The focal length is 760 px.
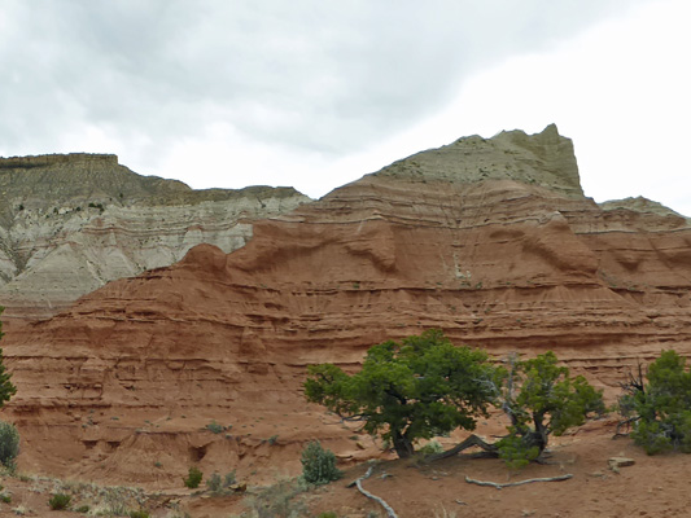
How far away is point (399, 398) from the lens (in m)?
21.2

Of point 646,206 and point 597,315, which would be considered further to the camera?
point 646,206

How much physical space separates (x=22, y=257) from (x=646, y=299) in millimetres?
43635

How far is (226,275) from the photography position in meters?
49.4

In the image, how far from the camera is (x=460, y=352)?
20.7 m

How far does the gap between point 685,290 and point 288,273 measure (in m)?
26.5

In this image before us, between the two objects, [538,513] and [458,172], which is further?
[458,172]

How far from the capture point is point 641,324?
145ft

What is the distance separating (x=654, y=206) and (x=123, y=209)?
4180 centimetres

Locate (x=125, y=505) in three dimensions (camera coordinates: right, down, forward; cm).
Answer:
(-500, 568, 1823)

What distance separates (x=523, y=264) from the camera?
165ft

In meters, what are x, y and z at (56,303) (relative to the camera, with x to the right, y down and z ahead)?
(-17.12, 2.68, 48.04)

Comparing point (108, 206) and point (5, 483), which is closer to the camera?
point (5, 483)

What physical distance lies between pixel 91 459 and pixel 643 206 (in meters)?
44.5

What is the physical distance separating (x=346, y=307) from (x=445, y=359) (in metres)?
28.0

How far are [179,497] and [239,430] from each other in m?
12.4

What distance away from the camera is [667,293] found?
1896 inches

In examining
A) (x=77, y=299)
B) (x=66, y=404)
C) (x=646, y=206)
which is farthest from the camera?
(x=646, y=206)

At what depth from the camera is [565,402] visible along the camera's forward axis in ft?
60.8

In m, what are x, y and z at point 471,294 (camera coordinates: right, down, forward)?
(8.34, 2.36, 49.60)

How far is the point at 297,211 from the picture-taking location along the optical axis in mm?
55916

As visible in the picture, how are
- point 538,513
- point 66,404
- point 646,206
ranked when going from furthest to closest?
point 646,206, point 66,404, point 538,513

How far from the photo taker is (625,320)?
145ft
